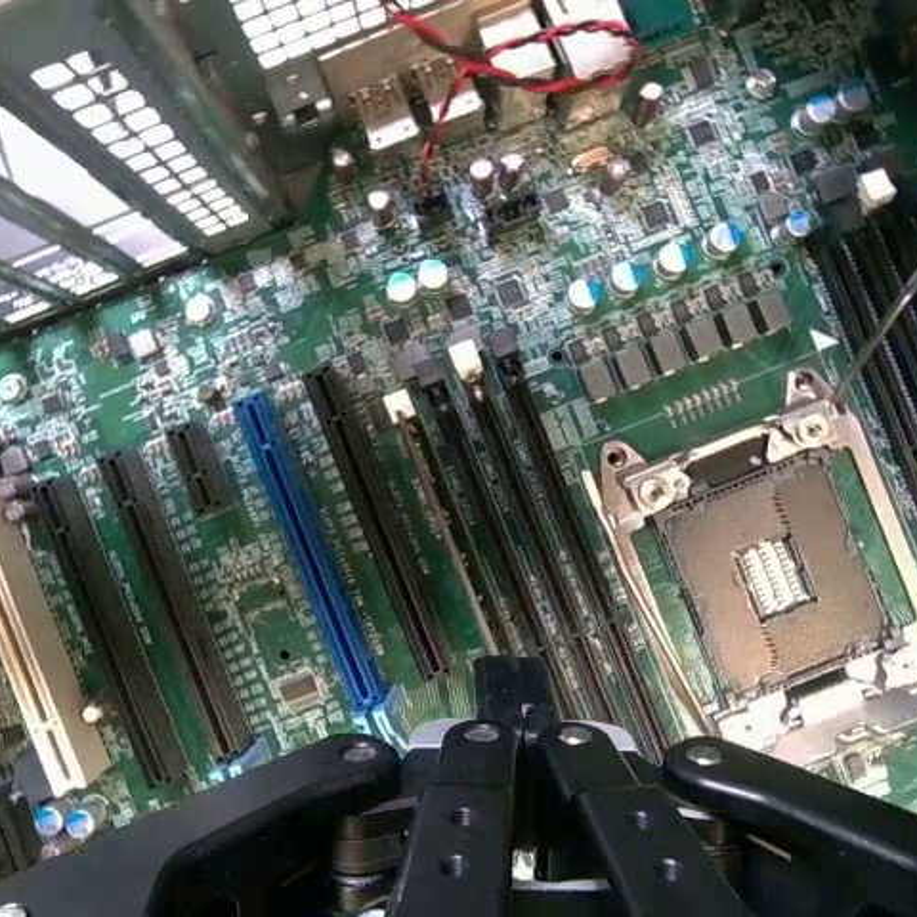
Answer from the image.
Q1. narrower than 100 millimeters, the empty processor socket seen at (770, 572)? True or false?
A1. true

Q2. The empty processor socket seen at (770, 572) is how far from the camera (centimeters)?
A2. approx. 20.7 centimeters

